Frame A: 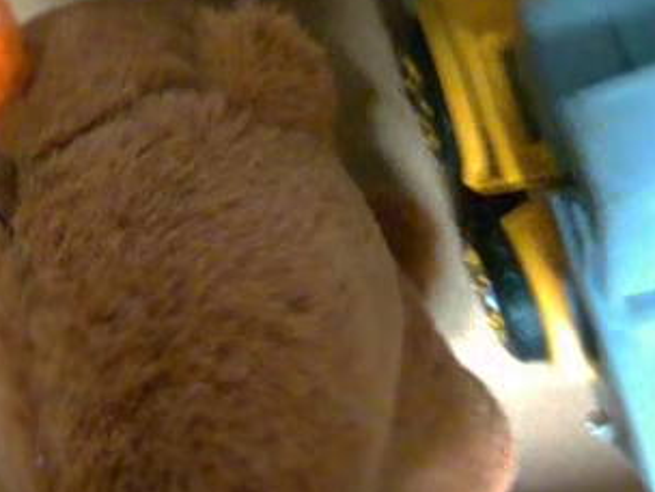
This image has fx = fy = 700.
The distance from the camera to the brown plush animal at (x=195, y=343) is 2.7 inches.
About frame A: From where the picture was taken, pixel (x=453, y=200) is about 6.9 inches away.
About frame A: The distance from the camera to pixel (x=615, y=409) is 4.6 inches.
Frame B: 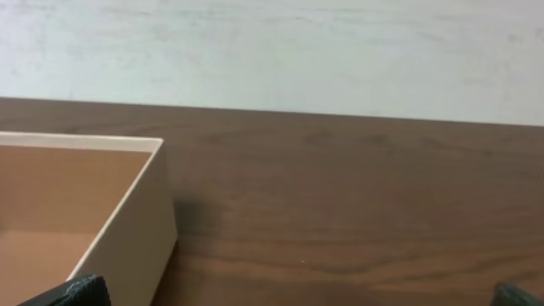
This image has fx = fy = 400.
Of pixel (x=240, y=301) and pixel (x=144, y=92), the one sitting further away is pixel (x=144, y=92).
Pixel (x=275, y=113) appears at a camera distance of 23.7 inches.
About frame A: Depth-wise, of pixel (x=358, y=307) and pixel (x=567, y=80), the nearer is pixel (x=358, y=307).
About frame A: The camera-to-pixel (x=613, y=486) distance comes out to 7.1 inches.
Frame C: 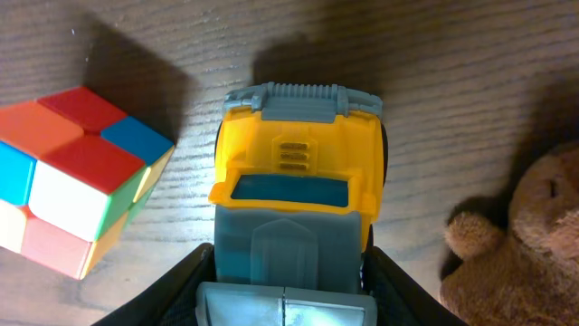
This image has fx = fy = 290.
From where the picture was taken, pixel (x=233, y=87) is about 5.0 inches away.
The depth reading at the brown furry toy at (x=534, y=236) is 4.0 inches.
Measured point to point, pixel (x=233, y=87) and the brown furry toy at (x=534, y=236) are 5.0 inches apart.
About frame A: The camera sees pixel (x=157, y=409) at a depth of 2.6 inches.
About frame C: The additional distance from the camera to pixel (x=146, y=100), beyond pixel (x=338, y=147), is 1.9 inches.
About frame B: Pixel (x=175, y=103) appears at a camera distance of 24.6 inches.
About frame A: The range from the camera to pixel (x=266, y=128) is 3.1 inches.
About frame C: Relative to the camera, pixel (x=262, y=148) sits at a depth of 3.5 inches.
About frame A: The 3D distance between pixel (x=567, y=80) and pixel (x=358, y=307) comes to 1.8 inches.
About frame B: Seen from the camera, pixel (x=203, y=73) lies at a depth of 23.4 inches.
